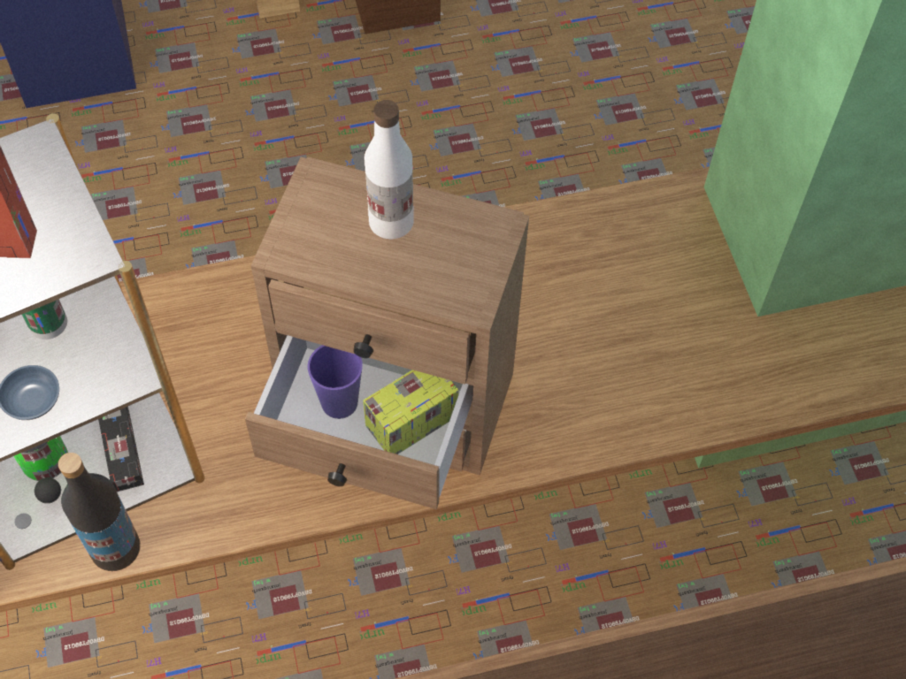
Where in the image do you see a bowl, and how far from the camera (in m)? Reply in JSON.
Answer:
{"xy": [28, 392], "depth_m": 1.869}

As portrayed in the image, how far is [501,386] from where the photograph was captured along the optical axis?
6.918 ft

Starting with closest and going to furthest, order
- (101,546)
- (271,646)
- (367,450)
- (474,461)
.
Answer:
(367,450) → (101,546) → (474,461) → (271,646)

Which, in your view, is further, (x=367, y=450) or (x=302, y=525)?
(x=302, y=525)

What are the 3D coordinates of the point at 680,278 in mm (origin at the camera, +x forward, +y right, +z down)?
(2344, 387, -104)

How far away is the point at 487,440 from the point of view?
2.131 metres

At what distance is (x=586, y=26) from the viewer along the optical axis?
11.271 feet

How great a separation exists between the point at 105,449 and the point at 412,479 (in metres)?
0.531

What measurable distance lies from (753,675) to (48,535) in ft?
3.785

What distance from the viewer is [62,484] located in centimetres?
212.7

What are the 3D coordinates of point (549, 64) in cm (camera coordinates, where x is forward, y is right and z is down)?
(337.2, 23.7, -67.3)

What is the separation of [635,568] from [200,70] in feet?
5.254

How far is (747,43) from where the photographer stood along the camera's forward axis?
2.112 metres

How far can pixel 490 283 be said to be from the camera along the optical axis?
5.929 feet

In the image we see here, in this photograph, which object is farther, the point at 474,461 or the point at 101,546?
the point at 474,461

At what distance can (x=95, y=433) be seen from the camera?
217.2 cm

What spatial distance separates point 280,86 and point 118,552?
1.602m

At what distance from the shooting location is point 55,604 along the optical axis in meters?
2.667
